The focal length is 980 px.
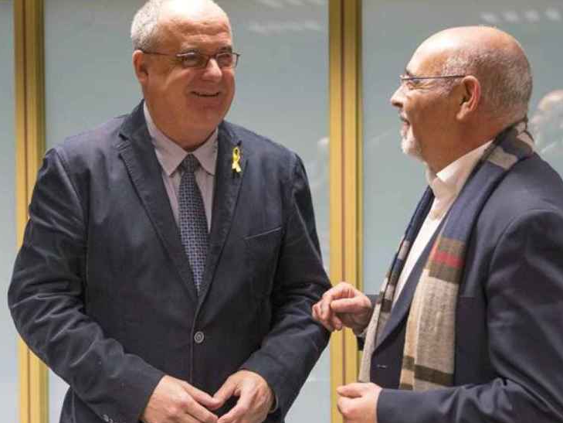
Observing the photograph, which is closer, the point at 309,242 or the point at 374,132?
the point at 309,242

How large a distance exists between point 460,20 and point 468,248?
105 inches

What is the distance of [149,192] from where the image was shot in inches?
89.0

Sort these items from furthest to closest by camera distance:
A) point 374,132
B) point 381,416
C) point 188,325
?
1. point 374,132
2. point 188,325
3. point 381,416

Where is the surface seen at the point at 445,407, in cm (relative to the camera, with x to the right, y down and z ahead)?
(28, 33, 168)

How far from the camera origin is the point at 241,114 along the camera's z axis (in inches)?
175

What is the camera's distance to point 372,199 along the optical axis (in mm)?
4305

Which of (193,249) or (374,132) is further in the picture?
(374,132)

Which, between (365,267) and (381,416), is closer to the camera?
(381,416)

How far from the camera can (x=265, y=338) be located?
2.35 m

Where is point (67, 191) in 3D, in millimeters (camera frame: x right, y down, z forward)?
(-480, -45, 2230)

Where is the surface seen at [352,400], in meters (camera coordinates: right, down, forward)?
(0.13, 0.34, 1.78)

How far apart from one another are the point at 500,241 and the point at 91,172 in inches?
40.0

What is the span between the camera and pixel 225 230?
2.29m

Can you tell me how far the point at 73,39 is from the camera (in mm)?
4595

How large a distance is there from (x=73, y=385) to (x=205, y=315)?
32 cm

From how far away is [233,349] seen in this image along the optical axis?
7.58ft

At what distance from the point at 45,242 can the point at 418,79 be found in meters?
0.91

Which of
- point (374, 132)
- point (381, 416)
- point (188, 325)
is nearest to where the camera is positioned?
point (381, 416)

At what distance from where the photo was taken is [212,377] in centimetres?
229

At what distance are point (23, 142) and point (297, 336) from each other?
2656mm

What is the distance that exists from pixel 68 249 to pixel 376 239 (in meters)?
2.27

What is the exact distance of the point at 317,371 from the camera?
4.38m
